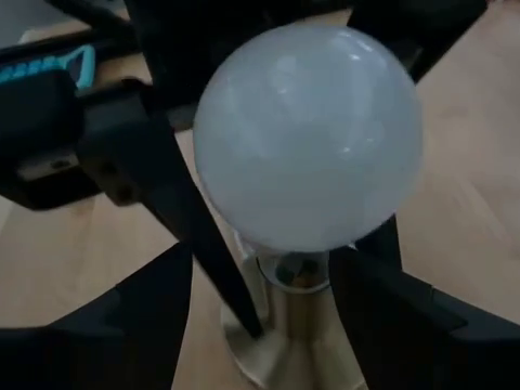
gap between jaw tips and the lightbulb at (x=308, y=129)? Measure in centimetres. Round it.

5

